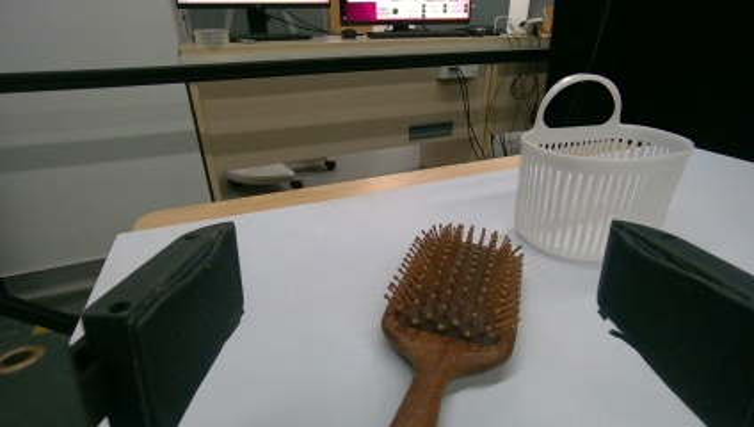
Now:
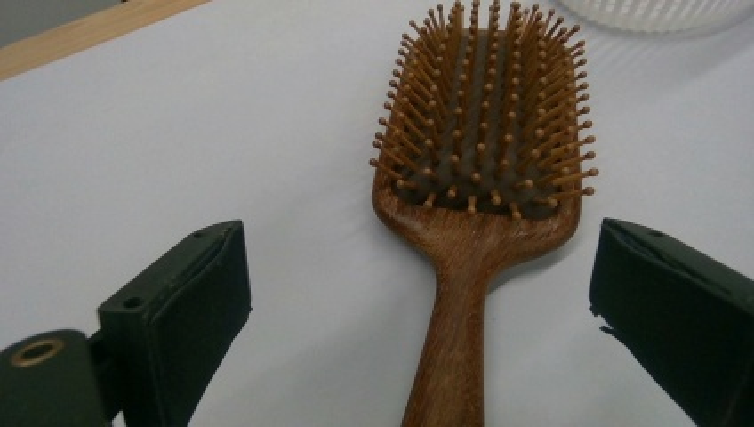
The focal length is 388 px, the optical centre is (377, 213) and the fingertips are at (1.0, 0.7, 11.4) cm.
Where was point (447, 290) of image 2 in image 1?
[419, 375]
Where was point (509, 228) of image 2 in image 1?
[465, 347]
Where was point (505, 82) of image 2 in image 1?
[469, 263]
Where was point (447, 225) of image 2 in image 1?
[425, 340]
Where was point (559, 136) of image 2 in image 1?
[502, 299]
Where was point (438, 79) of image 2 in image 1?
[432, 260]
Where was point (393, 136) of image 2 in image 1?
[400, 284]
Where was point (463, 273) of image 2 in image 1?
[432, 366]
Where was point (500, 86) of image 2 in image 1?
[466, 265]
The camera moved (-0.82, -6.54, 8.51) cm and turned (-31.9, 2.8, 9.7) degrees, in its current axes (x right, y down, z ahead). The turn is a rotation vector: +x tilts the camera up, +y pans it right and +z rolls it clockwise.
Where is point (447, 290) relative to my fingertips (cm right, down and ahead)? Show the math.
Same point in image 1: (419, 375)
Lens distortion: small
Corrected for the turn = (419, 375) rotated by (31.9, -2.8, -9.7) degrees = (405, 144)
Disparity in y = 144 - 290 = -146 px
Pixels from centre = 144 - 213 = -69 px
Depth = (focal length * move down - pixels from centre * move ahead) / disparity = (388 * (-6.54) - (-69) * 8.51) / (-146) = (-2537.52 - (-587.19)) / (-146) = -1950.33 / (-146) = 13.4 cm
Right of the camera = (x - centre x) * depth / focal length = (447 - 377) * 13.4 / 388 = 2.4 cm
Down from the camera = (y - centre y) * depth / focal length = (290 - 213) * 13.4 / 388 = 2.7 cm
Offset = (right, down, depth) - fingertips = (2.4, 2.7, 13.4) - (1.0, 0.7, 11.4) = (1.4, 2.0, 2.0) cm
Would closing now pinch that exact spot? no
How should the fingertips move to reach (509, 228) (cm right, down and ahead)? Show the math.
Same point in image 1: (465, 347)
Lens distortion: small
Corrected for the turn = (465, 347) rotated by (31.9, -2.8, -9.7) degrees = (446, 111)
Disparity in y = 111 - 228 = -117 px
Pixels from centre = 111 - 213 = -102 px
Depth = (focal length * move down - pixels from centre * move ahead) / disparity = (388 * (-6.54) - (-102) * 8.51) / (-117) = (-2537.52 - (-868.02)) / (-117) = -1669.5 / (-117) = 14.3 cm
Right of the camera = (x - centre x) * depth / focal length = (509 - 377) * 14.3 / 388 = 4.9 cm
Down from the camera = (y - centre y) * depth / focal length = (228 - 213) * 14.3 / 388 = 0.6 cm
Offset = (right, down, depth) - fingertips = (4.9, 0.6, 14.3) - (1.0, 0.7, 11.4) = (3.9, -0.1, 2.9) cm
Would closing now pinch that exact spot? no
